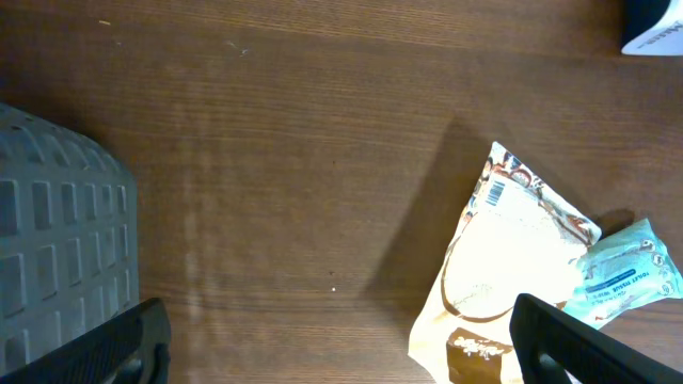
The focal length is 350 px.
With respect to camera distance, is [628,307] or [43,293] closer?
[43,293]

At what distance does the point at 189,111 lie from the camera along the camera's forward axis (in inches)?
12.71

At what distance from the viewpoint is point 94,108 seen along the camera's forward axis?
31.6cm

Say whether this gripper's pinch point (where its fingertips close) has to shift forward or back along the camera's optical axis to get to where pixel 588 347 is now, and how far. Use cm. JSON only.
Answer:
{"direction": "back", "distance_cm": 2.7}

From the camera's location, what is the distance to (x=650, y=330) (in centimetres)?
36.4

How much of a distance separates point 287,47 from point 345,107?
0.079 meters

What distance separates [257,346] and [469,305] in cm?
20.3

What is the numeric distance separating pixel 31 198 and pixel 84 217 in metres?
0.054

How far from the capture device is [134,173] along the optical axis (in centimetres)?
32.0

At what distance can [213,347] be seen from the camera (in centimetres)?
32.8

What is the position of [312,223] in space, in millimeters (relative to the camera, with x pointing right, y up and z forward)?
(-30, -29, 334)

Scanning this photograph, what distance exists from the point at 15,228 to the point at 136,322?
144 mm

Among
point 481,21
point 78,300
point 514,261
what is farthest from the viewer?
point 481,21

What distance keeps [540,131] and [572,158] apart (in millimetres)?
44

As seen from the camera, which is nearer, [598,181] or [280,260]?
[280,260]

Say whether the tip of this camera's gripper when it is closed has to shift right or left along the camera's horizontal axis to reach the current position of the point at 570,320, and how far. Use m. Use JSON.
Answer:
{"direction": "right", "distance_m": 0.053}

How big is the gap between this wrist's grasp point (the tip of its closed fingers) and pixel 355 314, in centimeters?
25.8

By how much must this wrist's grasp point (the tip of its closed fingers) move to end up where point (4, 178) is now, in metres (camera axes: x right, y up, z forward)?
(-0.160, 0.040, 0.068)

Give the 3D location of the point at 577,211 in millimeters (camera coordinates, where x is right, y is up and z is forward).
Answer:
(231, -19, 337)

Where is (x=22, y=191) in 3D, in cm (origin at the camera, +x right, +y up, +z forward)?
(-16.4, 0.1, 17.5)

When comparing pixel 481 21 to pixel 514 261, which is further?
pixel 481 21

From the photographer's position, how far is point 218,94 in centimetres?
32.5

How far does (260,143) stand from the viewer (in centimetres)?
32.9

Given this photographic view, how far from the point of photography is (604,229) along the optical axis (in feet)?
1.173

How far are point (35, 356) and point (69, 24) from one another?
0.951 ft

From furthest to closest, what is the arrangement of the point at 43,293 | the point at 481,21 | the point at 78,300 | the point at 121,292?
the point at 481,21, the point at 121,292, the point at 78,300, the point at 43,293

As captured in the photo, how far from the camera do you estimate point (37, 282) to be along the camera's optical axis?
18.2cm
